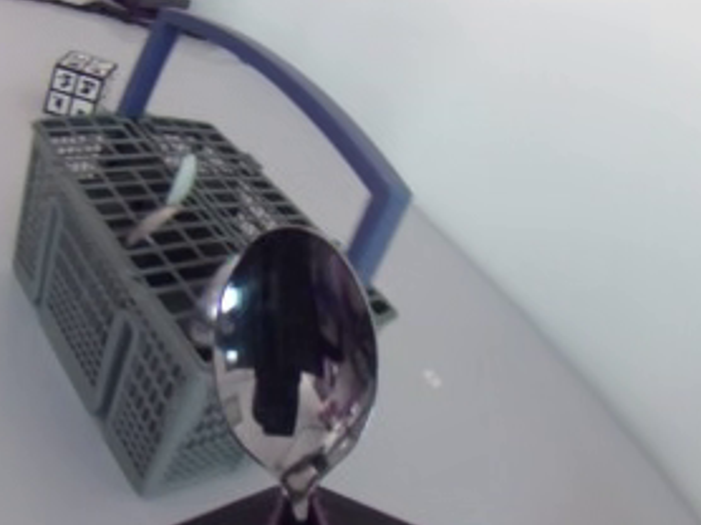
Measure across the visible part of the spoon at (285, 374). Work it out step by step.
Actual size ≈ 2.7 cm
Edges: (215, 374), (374, 374)
Size in pixels = 374 - 215 = 159 px
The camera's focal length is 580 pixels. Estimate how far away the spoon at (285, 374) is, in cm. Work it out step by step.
Distance = focal length * actual size / size in pixels = 580 * 2.7 / 159 = 9.8 cm
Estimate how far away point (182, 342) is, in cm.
24.8
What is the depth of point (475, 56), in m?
0.692
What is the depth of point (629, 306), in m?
0.632
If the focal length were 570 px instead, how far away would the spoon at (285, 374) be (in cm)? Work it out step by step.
Distance = focal length * actual size / size in pixels = 570 * 2.7 / 159 = 9.7 cm
